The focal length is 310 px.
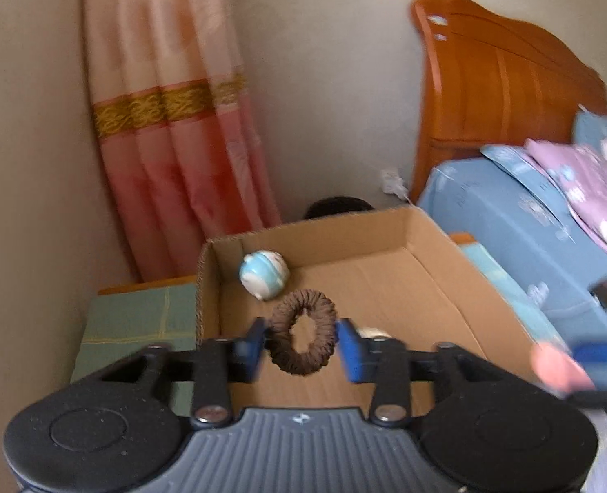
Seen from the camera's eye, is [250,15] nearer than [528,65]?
Yes

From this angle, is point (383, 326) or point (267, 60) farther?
point (267, 60)

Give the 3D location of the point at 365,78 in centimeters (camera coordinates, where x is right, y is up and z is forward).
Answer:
(21.2, 57.1, 90.6)

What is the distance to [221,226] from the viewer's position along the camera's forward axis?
62.0 centimetres

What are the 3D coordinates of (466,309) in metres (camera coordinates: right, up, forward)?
(0.166, -0.063, 0.273)

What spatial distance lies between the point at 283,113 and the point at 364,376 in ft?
3.101

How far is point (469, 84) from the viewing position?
819mm

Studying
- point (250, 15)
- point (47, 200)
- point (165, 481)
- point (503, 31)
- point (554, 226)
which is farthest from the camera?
point (503, 31)

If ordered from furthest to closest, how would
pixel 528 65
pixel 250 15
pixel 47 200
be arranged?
pixel 528 65 → pixel 250 15 → pixel 47 200

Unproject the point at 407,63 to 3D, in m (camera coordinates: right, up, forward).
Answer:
(0.367, 0.650, 0.891)

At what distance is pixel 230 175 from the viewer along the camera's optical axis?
59.3 centimetres

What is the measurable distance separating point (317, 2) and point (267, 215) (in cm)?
69.8

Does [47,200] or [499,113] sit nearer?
[47,200]

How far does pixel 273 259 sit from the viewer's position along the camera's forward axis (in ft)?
1.016

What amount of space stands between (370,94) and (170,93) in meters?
0.725

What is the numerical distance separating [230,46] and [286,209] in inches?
26.24

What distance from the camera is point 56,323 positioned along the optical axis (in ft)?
0.863

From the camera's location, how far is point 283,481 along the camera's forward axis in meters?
0.041

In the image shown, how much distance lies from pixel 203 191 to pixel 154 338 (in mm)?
348

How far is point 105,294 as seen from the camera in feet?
1.133

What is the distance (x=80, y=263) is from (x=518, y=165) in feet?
3.860

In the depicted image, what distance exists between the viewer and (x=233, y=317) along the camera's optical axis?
30.2cm

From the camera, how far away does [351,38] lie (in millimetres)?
811
